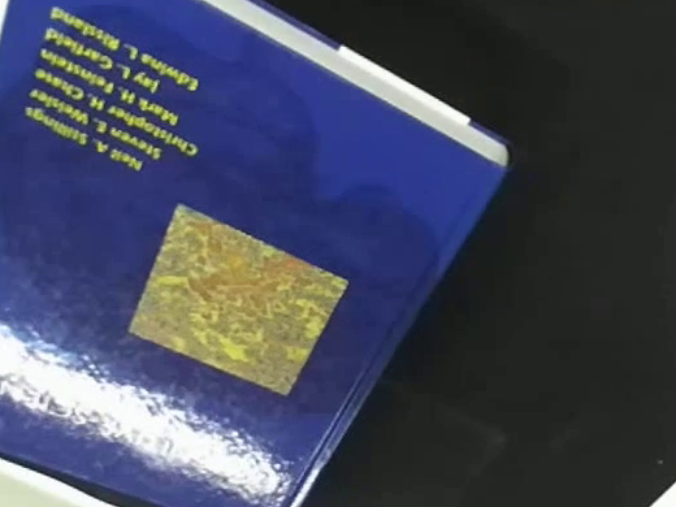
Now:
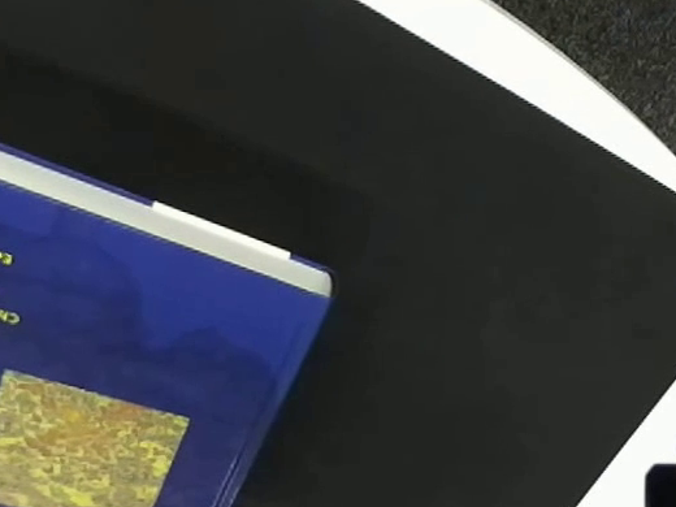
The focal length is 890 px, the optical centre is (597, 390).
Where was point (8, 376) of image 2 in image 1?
[180, 211]
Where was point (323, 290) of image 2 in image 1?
[500, 161]
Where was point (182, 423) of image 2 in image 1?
[340, 285]
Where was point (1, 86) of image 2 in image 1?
out of view
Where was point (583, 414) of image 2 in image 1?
out of view
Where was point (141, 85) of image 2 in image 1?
out of view
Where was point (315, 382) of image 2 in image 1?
[475, 265]
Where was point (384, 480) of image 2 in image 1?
[529, 380]
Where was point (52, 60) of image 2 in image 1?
out of view
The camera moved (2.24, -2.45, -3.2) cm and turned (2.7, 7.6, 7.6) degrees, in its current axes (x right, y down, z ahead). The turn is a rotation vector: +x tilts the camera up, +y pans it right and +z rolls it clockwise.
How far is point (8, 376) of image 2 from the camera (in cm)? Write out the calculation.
Same point in image 1: (180, 211)
Lens distortion: small
Corrected for the turn = (180, 211) rotated by (-2.7, -7.6, -7.6) degrees = (10, 311)
Shift in y = 311 - 376 = -65 px
Pixels from centre = 311 - 390 = -79 px
Depth = (focal length * move down - pixels from centre * move ahead) / shift = (890 * (-2.45) - (-79) * (-3.2)) / (-65) = (-2180.5 - 252.8) / (-65) = -2433.3 / (-65) = 37.4 cm
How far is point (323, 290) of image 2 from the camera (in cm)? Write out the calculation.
Same point in image 1: (500, 161)
Lens distortion: small
Corrected for the turn = (500, 161) rotated by (-2.7, -7.6, -7.6) degrees = (353, 223)
Shift in y = 223 - 290 = -67 px
Pixels from centre = 223 - 390 = -167 px
Depth = (focal length * move down - pixels from centre * move ahead) / shift = (890 * (-2.45) - (-167) * (-3.2)) / (-67) = (-2180.5 - 534.4) / (-67) = -2714.9 / (-67) = 40.5 cm
